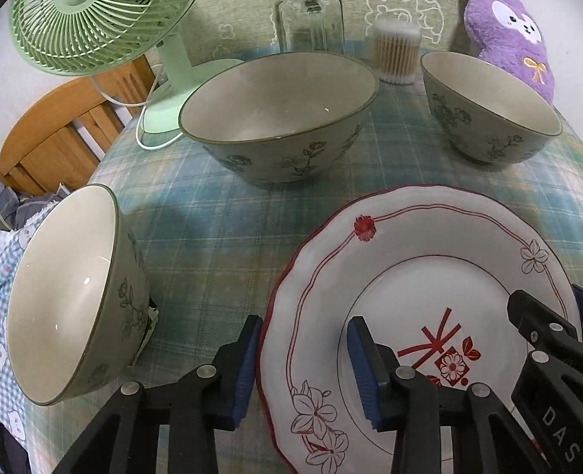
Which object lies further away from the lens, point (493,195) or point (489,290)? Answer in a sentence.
Point (493,195) lies farther out.
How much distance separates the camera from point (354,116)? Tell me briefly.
Maybe 11.7 cm.
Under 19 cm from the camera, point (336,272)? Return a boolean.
True
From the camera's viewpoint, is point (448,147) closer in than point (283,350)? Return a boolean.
False
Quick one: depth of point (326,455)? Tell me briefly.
Depth: 7.7 cm.
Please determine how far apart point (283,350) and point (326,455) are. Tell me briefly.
Close to 4.9 cm.
